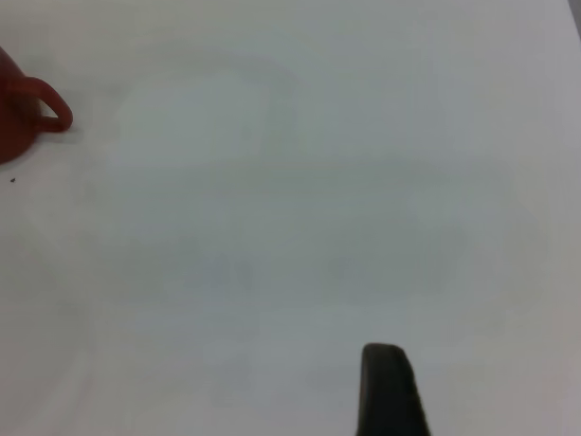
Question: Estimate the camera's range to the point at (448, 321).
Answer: 49.4 centimetres

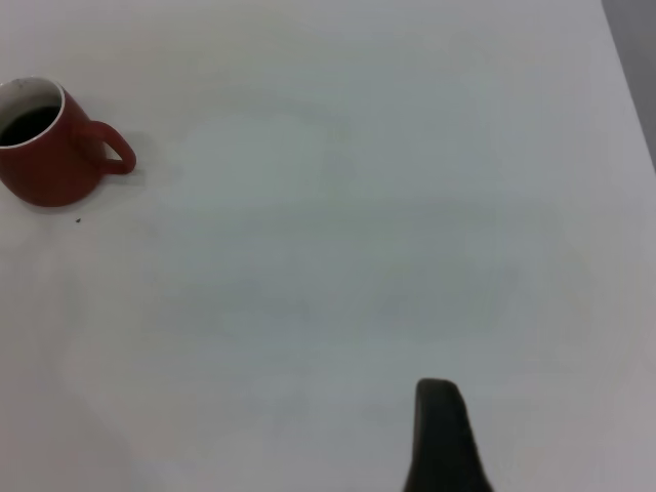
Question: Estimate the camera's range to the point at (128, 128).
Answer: 62.1 centimetres

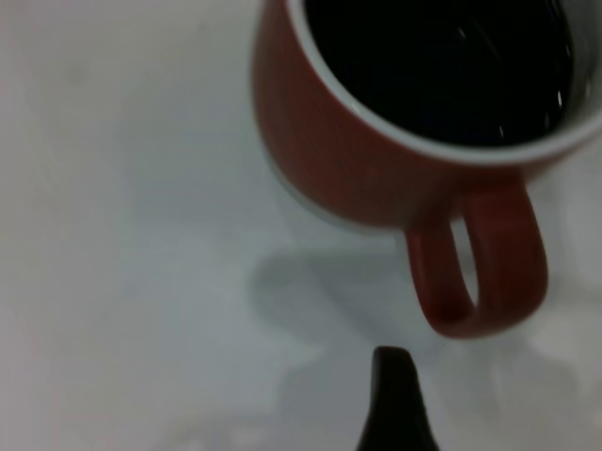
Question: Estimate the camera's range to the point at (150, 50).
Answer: 21.1 centimetres

